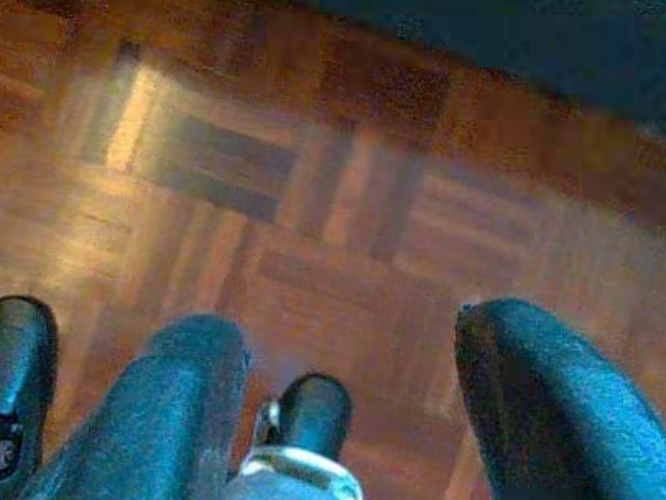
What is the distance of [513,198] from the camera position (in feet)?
2.306

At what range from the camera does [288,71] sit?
683 mm

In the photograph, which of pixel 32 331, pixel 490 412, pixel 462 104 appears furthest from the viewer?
pixel 462 104

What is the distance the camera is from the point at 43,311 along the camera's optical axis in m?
0.632

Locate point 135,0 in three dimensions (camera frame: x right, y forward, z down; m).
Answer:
(-0.199, 0.672, -0.249)

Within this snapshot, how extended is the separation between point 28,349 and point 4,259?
108 mm

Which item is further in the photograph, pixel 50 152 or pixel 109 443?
pixel 50 152

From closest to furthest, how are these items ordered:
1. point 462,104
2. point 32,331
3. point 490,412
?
point 490,412
point 32,331
point 462,104

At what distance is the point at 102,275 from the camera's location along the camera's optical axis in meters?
0.654

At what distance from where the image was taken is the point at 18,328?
1.978ft

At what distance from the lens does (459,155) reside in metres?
0.696

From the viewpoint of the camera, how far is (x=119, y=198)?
66.0cm

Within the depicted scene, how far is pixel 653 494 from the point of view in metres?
0.056

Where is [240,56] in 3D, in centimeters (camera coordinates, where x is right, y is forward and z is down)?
(-9.5, 67.8, -19.5)

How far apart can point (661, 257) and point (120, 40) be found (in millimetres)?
609

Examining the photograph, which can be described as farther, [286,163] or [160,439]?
[286,163]

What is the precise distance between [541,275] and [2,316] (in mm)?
543

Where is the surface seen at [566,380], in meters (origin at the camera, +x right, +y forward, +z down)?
(0.025, 0.071, 0.014)

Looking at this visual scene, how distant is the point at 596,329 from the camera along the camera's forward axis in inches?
27.70

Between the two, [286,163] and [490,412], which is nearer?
[490,412]

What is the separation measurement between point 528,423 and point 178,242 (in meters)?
0.616

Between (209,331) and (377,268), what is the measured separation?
1.969 feet

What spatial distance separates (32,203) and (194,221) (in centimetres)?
16.2
